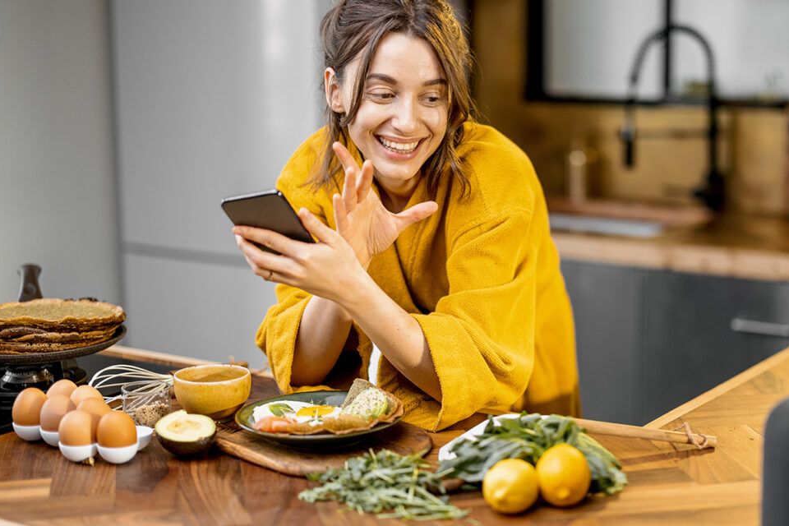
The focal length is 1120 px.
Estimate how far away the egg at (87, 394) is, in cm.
153.0
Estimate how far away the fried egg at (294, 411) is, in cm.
153.6
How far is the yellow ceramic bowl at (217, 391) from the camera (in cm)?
157.5
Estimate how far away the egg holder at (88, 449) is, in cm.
144.5
